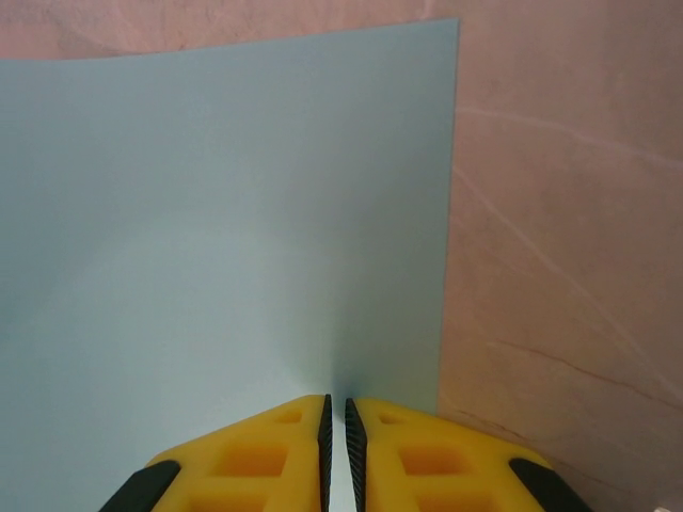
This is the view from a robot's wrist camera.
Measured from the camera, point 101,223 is 0.123 meters away.
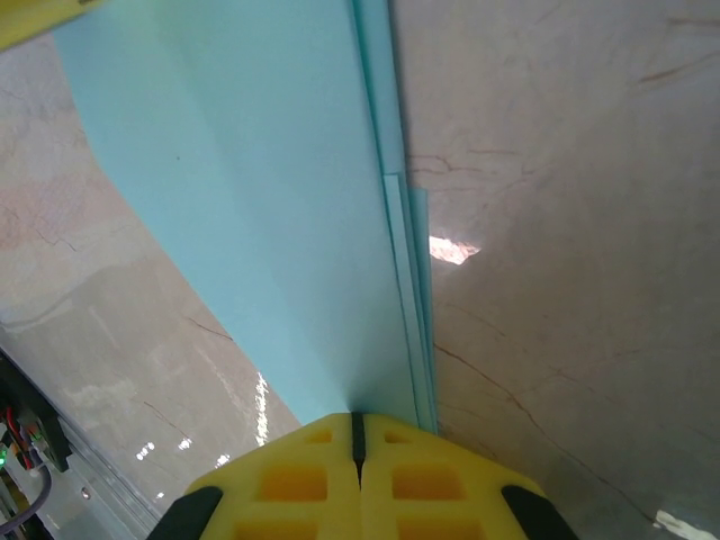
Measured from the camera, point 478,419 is 0.073 meters away.
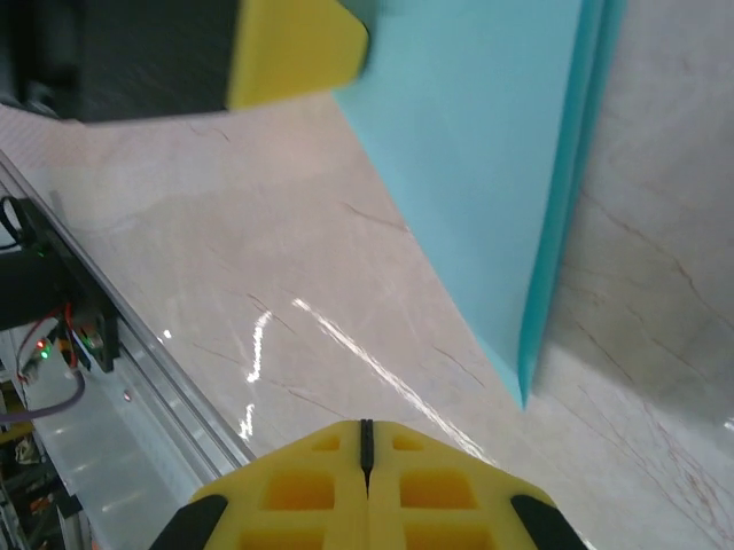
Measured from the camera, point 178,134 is 0.205 meters away.
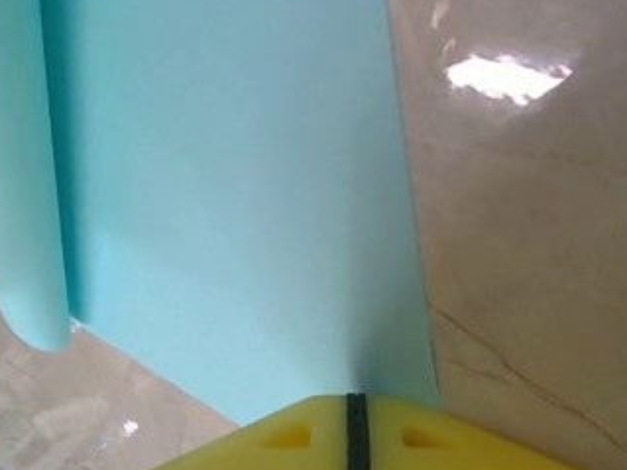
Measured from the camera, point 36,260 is 0.121 meters away.
